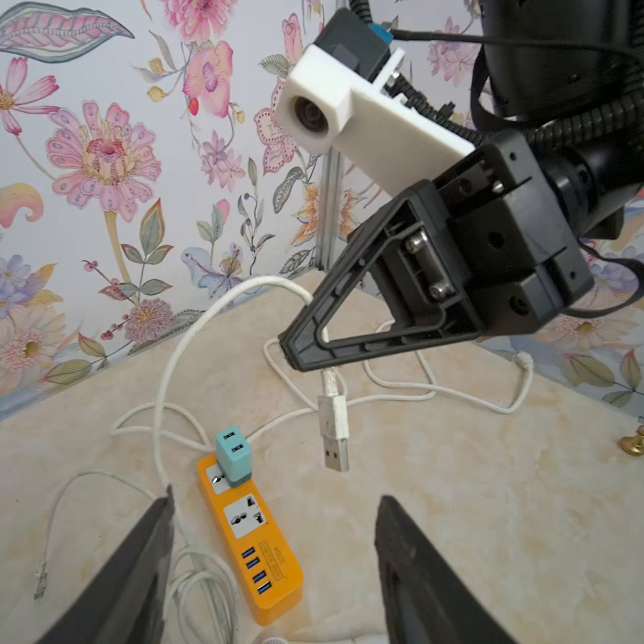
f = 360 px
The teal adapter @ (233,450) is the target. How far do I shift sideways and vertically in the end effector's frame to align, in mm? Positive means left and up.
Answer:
[45, -203]
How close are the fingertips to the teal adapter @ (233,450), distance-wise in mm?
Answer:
299
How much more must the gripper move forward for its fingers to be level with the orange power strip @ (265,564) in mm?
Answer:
136
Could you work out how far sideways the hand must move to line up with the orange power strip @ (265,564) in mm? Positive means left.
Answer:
10
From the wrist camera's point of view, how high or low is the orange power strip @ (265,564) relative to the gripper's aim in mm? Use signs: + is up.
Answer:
-253
